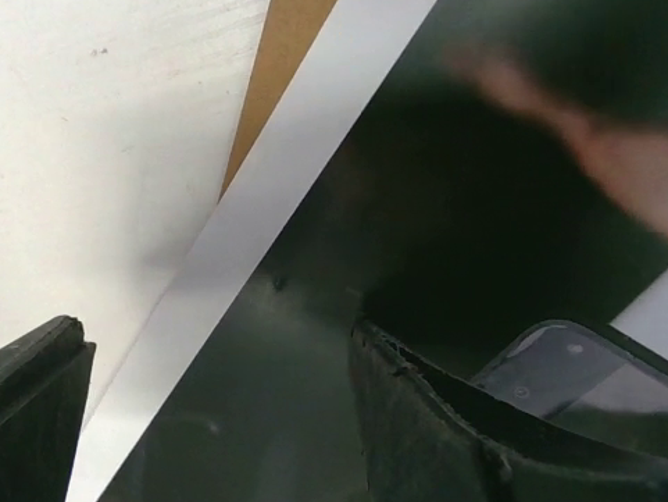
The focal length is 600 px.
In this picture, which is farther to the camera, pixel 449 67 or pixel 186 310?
pixel 186 310

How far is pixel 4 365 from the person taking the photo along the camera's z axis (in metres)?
0.098

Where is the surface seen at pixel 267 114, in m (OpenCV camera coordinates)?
(-0.015, -0.030, 0.132)

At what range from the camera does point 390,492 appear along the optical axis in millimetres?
111

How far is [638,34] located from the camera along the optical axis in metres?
0.111

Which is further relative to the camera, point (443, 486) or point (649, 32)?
point (649, 32)

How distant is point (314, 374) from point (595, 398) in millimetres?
64

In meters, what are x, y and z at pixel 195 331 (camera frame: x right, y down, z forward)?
(-0.038, 0.022, 0.161)

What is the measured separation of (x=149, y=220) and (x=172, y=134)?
0.081 feet

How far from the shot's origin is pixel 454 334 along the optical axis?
143 mm

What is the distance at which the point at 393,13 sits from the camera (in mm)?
118

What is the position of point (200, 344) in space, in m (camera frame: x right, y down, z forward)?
(-0.037, 0.026, 0.163)

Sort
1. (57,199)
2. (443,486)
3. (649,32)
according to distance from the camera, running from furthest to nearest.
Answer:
(57,199), (649,32), (443,486)

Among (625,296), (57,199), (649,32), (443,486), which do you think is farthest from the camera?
(57,199)

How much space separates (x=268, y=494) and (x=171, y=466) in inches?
1.31

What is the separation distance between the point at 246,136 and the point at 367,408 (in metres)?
0.065

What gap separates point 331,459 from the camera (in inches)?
6.64

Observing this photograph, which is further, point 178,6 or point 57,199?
point 57,199

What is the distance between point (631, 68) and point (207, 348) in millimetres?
115

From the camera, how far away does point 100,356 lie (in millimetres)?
177

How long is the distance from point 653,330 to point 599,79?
5.3 centimetres

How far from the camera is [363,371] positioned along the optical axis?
0.136m

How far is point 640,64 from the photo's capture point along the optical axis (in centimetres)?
11.3
